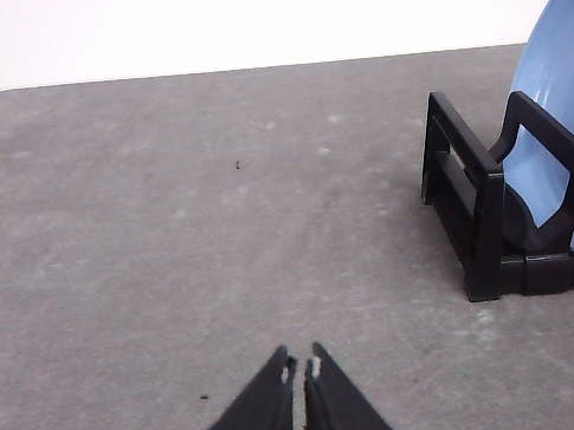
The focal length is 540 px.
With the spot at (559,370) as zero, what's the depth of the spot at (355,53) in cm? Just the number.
45.3

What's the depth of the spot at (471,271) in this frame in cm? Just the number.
29.5

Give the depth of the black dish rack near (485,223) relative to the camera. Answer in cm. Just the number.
27.6

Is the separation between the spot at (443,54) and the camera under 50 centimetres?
No

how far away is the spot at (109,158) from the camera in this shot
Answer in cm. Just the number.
50.7

